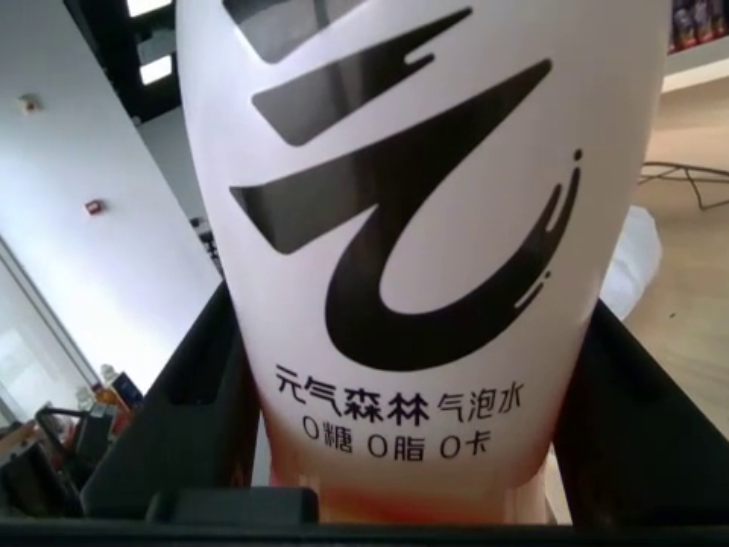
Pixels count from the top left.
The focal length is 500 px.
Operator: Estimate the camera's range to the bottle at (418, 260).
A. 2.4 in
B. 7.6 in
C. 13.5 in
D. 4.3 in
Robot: A.
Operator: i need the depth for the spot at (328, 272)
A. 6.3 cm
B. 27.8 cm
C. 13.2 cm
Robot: A.
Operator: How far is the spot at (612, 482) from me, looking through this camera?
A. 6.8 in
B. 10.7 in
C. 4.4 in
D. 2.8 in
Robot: D.
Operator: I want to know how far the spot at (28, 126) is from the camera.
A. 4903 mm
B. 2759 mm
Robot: B.
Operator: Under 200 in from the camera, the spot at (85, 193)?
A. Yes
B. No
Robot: A.
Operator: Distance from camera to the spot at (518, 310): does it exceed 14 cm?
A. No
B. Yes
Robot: A.
